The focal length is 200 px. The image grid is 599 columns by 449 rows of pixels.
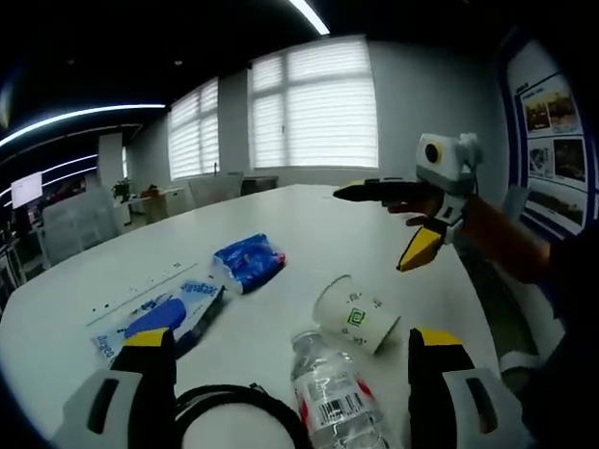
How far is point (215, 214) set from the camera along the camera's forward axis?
34.20 inches

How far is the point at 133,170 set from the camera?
444.9 centimetres

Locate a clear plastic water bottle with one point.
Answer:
(334,403)

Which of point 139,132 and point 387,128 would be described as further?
point 139,132

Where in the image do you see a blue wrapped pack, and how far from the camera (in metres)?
(244, 260), 0.331 metres

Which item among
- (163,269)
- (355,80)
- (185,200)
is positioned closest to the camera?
(163,269)

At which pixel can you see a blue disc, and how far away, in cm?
(155,316), 20.8 cm

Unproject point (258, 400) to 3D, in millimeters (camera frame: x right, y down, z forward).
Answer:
(-35, 150, 123)

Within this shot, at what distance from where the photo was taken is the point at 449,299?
24.7cm

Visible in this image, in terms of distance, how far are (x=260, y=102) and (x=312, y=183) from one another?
137.0cm

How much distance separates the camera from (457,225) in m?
0.18

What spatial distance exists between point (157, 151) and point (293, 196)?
14.672ft

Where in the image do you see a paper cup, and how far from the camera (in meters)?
(356, 316), 0.175 meters

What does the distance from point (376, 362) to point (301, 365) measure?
9.4 cm

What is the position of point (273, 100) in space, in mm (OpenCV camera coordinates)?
(-335, -1644, 2320)

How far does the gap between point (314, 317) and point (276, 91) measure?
2.80 m

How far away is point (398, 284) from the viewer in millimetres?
305

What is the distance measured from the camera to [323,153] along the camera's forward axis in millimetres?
2234

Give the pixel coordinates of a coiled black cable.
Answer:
(237, 417)

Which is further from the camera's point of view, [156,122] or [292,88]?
[156,122]

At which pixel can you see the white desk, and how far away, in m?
(310,224), 0.656 m

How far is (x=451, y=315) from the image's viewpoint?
0.21 m

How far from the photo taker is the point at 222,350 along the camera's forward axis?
0.624 ft
